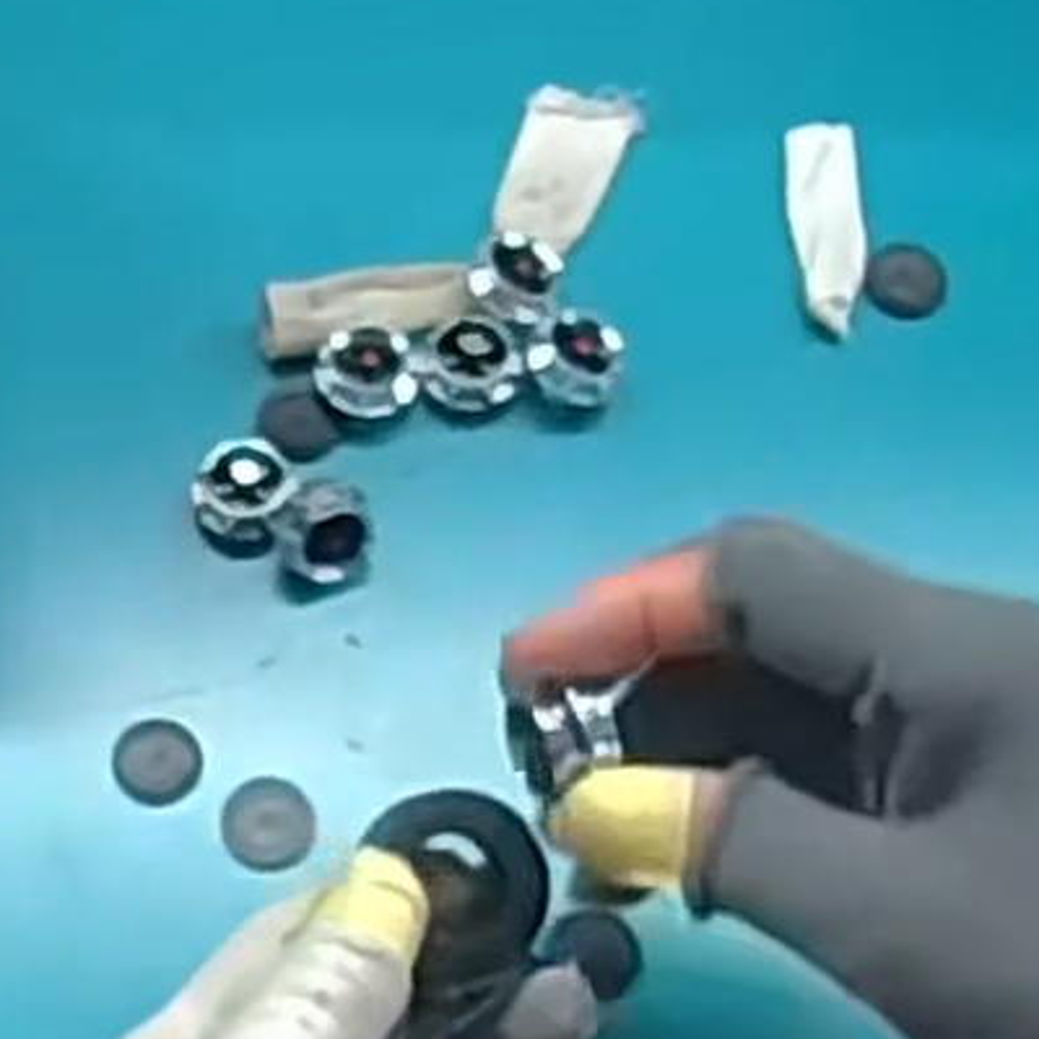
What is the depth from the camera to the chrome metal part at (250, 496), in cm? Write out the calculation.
Edges: (243, 435), (243, 559)
Real span parallel to the image plane ≈ 3.1 cm
Apparent span = 559 - 435 = 124 px
Focal length ≈ 2000 px
Distance from the camera = focal length * real span / apparent span = 2000 * 3.1 / 124 = 50.0 cm
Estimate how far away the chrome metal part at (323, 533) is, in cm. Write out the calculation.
Edges: (322, 480), (322, 598)
Real span parallel to the image plane ≈ 2.9 cm
Apparent span = 598 - 480 = 118 px
Distance from the camera = focal length * real span / apparent span = 2000 * 2.9 / 118 = 49.2 cm
